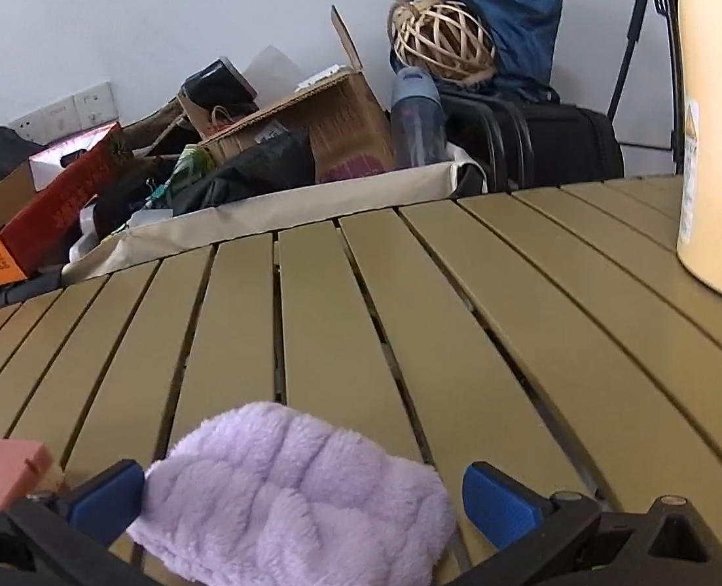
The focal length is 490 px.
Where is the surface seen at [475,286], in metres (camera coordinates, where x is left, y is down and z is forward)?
(-0.074, -0.005, 0.311)

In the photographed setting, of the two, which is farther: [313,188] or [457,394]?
[313,188]

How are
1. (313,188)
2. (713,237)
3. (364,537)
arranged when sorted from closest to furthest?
(364,537) → (713,237) → (313,188)

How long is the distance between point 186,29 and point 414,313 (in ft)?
2.85

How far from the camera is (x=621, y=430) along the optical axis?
18.0 centimetres

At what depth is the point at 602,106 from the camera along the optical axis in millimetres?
1006

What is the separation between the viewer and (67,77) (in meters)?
0.83

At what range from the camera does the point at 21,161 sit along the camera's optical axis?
770 mm

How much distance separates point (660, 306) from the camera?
258mm

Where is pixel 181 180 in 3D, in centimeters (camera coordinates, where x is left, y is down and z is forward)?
(23.7, -15.7, 61.4)

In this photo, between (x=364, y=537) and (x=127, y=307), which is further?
(x=127, y=307)

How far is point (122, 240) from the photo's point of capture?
49.2 centimetres

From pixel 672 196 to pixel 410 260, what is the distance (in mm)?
310

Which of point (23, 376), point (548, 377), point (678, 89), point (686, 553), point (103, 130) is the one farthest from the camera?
point (678, 89)

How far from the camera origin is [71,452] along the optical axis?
215 millimetres

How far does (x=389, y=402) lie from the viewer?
222mm

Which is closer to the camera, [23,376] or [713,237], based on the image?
[713,237]

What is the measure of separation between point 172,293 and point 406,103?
40.9 centimetres

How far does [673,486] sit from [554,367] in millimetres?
88

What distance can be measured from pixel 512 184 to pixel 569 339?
0.28 m

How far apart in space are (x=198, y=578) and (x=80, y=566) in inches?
2.71

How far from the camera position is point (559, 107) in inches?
27.91

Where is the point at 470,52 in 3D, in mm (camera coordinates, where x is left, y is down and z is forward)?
(-208, -442, 799)
